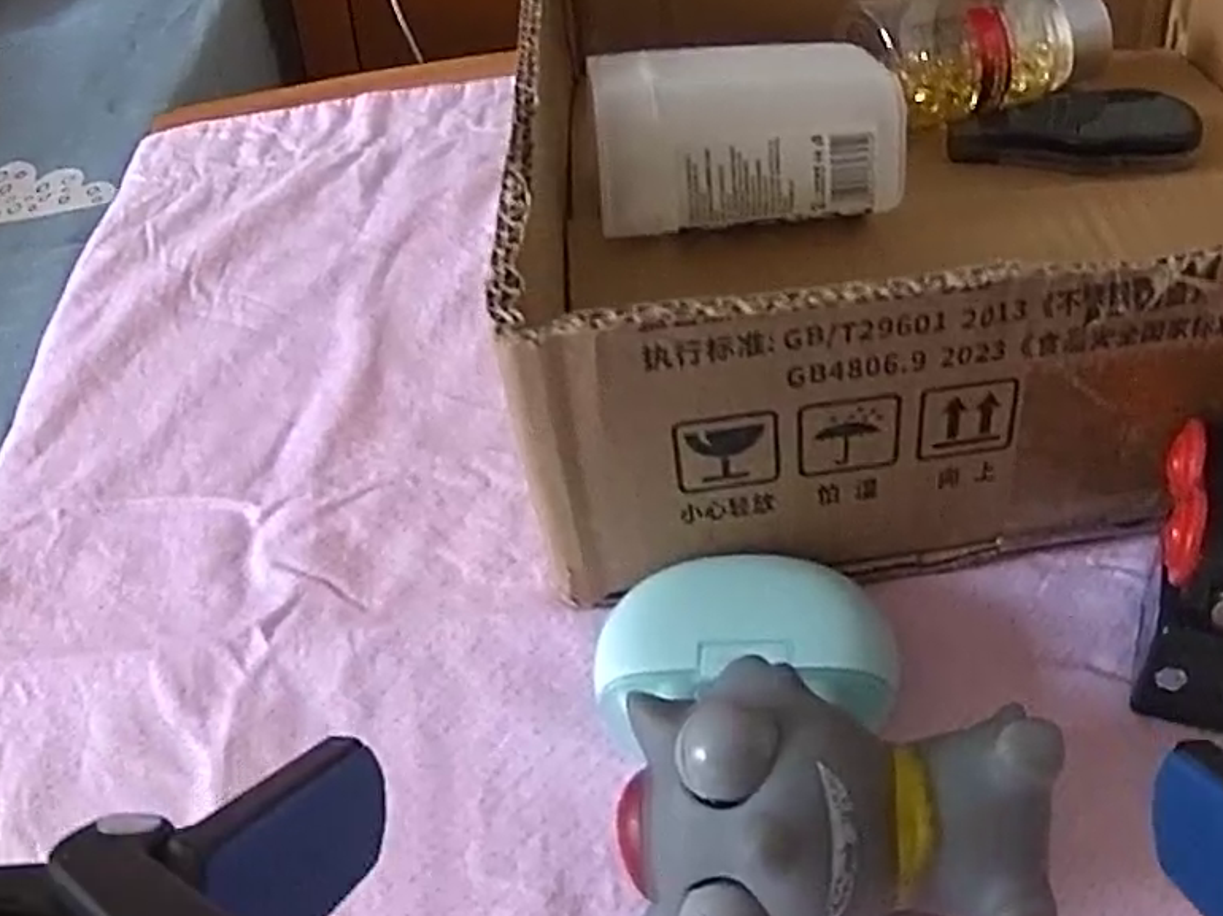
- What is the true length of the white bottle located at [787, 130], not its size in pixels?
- About 8.2 centimeters
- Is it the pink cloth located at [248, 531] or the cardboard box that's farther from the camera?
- The pink cloth
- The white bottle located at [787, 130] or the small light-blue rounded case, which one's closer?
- The small light-blue rounded case
